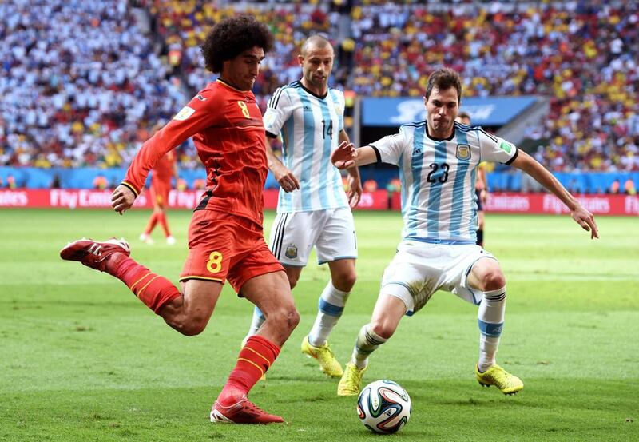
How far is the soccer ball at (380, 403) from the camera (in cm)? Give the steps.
Endpoints: (356, 406), (411, 406)
True size ≈ 29.3 cm
Size in pixels = 411 - 356 = 55 px
Focal length ≈ 960 px
Depth = focal length · true size / size in pixels = 960 · 29.3 / 55 = 511.4 cm
